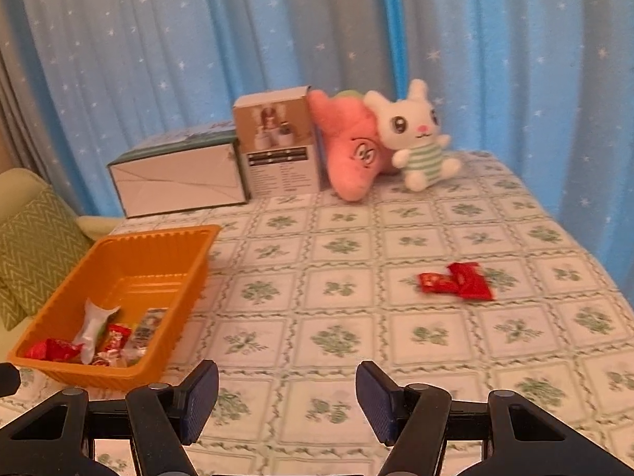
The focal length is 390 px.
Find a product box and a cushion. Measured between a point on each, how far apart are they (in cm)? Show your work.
Product box: pixel (275, 127), depth ≈ 64.8 cm
Cushion: pixel (28, 252), depth ≈ 111.3 cm
Offset in the image plane ≈ 87.0 cm
Depth offset = 111.3 − 64.8 = 46.5 cm
Distance = √(offset in the image plane² + depth offset²) = √(87.0² + 46.5²) = 98.6 cm
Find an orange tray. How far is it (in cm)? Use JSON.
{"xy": [156, 269], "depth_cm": 56.9}
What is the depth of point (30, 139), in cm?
127.8
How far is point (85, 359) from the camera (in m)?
0.423
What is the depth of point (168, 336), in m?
0.405
